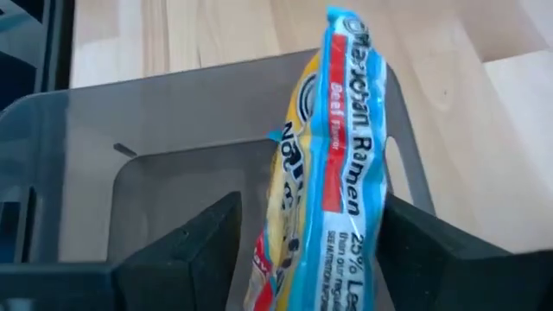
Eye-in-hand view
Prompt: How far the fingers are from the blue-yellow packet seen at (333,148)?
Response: 0.036 meters

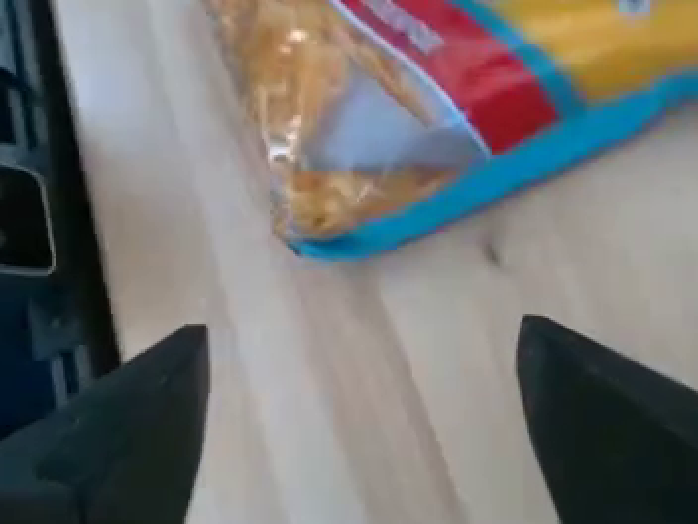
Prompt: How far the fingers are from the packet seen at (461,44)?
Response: 0.066 meters

